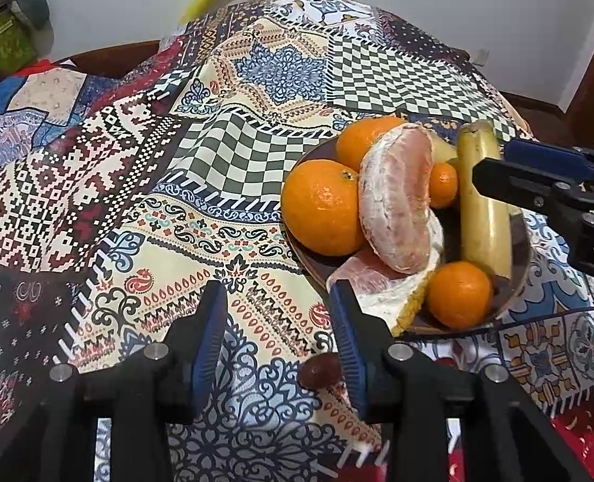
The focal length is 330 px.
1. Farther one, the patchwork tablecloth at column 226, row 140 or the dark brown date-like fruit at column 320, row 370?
patchwork tablecloth
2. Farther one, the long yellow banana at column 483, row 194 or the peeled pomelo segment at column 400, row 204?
peeled pomelo segment
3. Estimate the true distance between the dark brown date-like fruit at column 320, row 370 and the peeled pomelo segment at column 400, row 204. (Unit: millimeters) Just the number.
95
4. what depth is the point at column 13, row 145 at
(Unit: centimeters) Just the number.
49.5
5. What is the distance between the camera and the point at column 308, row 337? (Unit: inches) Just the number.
7.2
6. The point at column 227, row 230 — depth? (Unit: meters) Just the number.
0.217
